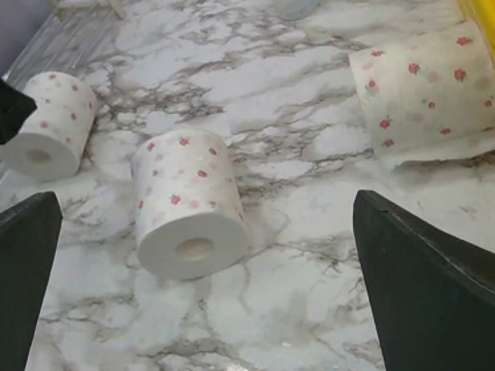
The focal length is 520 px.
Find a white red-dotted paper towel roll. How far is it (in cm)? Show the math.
Pixel: (191, 233)
Opposite edges: (166, 134), (201, 276)
Apparent span = √((201 - 166)² + (276 - 134)²) = 146 px
Actual span ≈ 14.9 cm
Distance from the camera = focal length × actual span / apparent span = 520 × 14.9 / 146 = 53.1 cm
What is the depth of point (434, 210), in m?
0.482
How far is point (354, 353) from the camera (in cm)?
43.2
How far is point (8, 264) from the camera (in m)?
0.115
